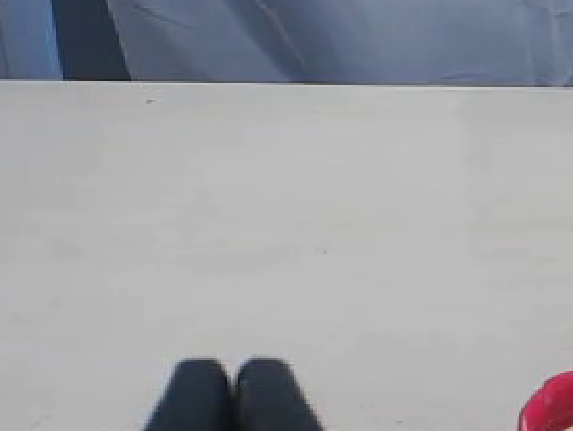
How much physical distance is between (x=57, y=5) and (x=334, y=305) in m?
0.703

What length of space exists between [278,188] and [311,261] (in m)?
0.076

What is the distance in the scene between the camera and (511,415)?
1.371 feet

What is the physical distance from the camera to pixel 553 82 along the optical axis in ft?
2.778

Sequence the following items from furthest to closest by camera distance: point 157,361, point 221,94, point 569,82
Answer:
point 569,82 > point 221,94 > point 157,361

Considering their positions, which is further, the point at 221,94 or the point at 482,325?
the point at 221,94

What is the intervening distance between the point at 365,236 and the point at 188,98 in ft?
0.686

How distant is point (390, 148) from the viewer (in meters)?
0.618

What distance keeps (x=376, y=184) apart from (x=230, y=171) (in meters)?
0.085

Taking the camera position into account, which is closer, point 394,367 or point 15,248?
point 394,367

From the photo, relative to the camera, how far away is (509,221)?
0.543 meters

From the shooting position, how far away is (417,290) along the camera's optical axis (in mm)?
492

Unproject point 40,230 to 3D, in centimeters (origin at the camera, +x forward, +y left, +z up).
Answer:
(54.9, 13.3, -0.8)

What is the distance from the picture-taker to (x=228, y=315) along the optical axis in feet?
1.573

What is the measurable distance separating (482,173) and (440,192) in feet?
0.108

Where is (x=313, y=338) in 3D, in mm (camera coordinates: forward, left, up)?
(463, -12, -55)

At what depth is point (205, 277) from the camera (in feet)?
1.657

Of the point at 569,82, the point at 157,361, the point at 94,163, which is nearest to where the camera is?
the point at 157,361

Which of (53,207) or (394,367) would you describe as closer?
(394,367)

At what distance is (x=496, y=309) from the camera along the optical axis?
0.477 m

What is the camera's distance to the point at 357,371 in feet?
1.452

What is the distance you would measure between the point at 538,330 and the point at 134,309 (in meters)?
0.184

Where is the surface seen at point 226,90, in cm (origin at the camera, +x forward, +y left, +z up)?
(70.2, 4.2, 8.6)
